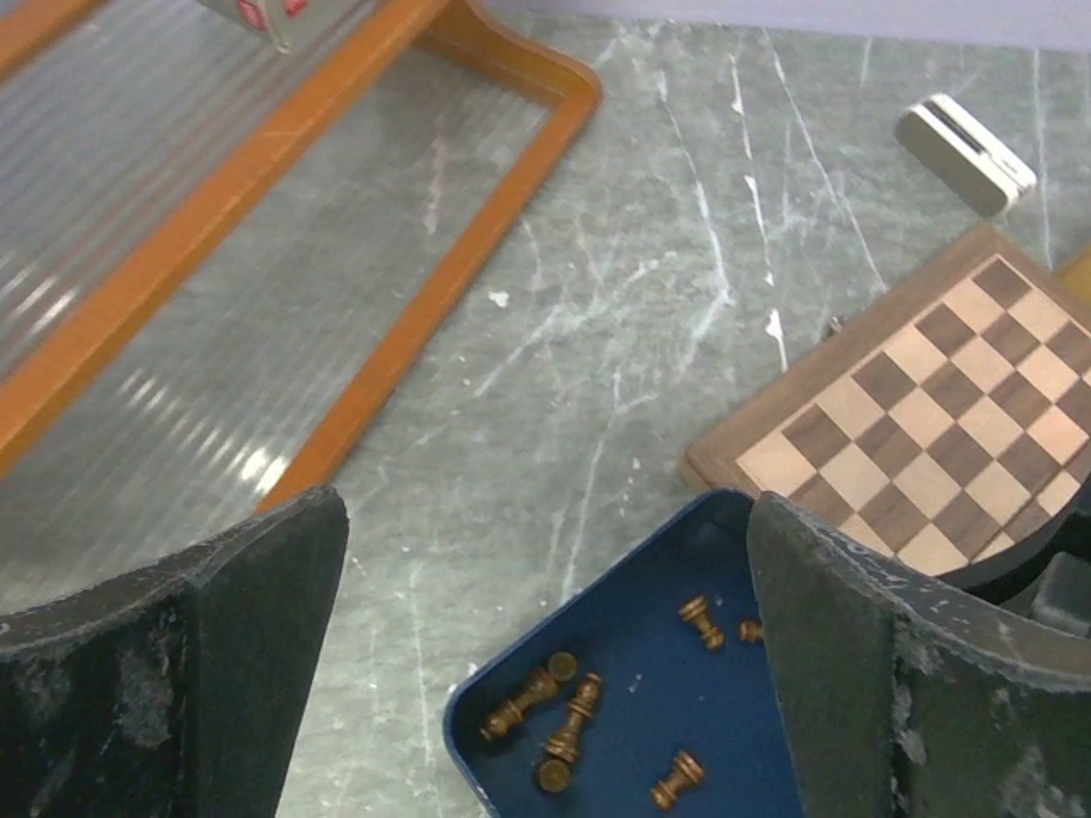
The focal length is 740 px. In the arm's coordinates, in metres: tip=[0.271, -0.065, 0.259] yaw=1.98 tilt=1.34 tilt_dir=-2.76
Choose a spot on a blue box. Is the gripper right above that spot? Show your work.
Blue box: at (689, 699)
Where the gripper would land: (506, 646)
Offset right in the picture ≈ 0.095 m
Offset up in the picture ≈ -0.016 m
Picture right, in the arm's axes = (cos(yaw), sin(yaw)) = (cos(1.98), sin(1.98)) = (-0.398, 0.917)
Picture up, in the arm's axes = (-sin(yaw), cos(yaw)) = (-0.917, -0.398)
Move = offset right * picture right + offset up * picture up = 0.095 * (-0.398, 0.917) + (-0.016) * (-0.917, -0.398) = (-0.023, 0.093) m
New position = tip + move = (0.271, -0.065) + (-0.023, 0.093) = (0.248, 0.028) m
Length of the move = sqrt((-0.023)^2 + 0.093^2) = 0.096 m
Lined up (within 0.02 m)? 0.096 >= 0.02, so no
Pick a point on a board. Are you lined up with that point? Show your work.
Board: at (929, 435)
Where the gripper would land: (506, 646)
Offset right in the picture ≈ 0.241 m
Offset up in the picture ≈ 0.128 m
Picture right, in the arm's axes = (cos(yaw), sin(yaw)) = (cos(1.98), sin(1.98)) = (-0.398, 0.917)
Picture up, in the arm's axes = (-sin(yaw), cos(yaw)) = (-0.917, -0.398)
Move = offset right * picture right + offset up * picture up = 0.241 * (-0.398, 0.917) + 0.128 * (-0.917, -0.398) = (-0.213, 0.170) m
New position = tip + move = (0.271, -0.065) + (-0.213, 0.170) = (0.058, 0.105) m
Length of the move = sqrt((-0.213)^2 + 0.170^2) = 0.273 m
Lined up (within 0.02 m)? 0.273 >= 0.02, so no
